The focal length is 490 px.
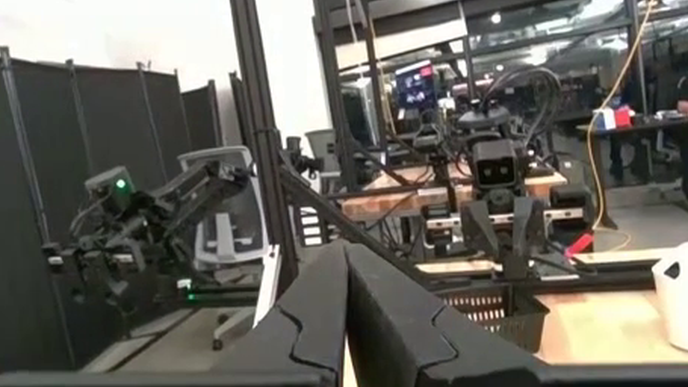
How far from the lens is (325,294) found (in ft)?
0.26

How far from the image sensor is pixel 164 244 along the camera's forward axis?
0.87 m

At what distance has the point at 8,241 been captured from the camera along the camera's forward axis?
227.3 cm

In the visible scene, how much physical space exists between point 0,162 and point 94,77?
859 mm

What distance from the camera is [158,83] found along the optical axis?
342.9cm

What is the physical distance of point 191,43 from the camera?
3.73 meters

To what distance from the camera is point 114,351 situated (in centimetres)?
290.9

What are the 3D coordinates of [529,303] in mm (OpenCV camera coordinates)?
(217, 128, 599)

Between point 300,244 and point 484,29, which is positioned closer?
point 300,244

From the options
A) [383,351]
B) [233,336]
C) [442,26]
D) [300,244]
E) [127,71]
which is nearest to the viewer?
[383,351]

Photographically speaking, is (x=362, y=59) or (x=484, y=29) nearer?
(x=362, y=59)

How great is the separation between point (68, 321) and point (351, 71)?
216.1 cm

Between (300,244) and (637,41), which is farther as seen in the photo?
(637,41)

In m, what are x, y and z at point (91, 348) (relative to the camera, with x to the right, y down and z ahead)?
(-1.446, 0.888, 2.720)

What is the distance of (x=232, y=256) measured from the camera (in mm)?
2735

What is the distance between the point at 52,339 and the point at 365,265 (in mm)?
2919

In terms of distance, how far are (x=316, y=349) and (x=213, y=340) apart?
301.4cm

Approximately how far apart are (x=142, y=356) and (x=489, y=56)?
3.13 metres

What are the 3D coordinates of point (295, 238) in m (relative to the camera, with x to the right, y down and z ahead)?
(-0.084, 0.076, 0.843)

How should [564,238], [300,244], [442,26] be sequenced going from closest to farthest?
[564,238] < [300,244] < [442,26]

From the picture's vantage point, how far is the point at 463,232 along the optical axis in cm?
59.3

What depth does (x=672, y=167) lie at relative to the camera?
4318mm

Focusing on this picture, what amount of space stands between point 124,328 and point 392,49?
2.61 m
